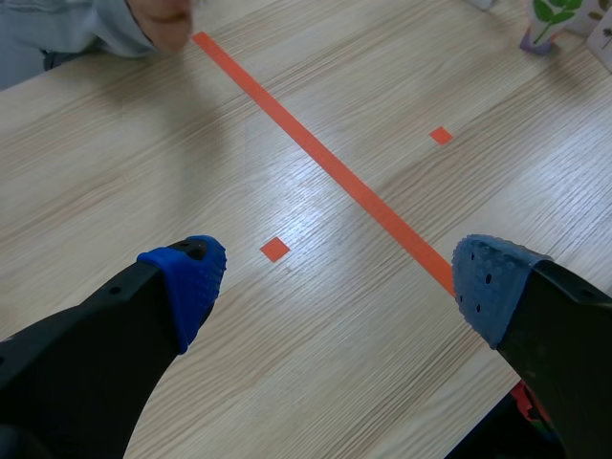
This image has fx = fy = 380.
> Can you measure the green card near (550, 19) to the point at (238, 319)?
About 47.3 cm.
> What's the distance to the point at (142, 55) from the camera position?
About 46.4 cm.
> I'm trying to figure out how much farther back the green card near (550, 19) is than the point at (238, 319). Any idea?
About 10.9 cm.
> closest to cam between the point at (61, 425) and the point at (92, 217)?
The point at (61, 425).
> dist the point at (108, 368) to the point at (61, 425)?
About 1.3 cm.
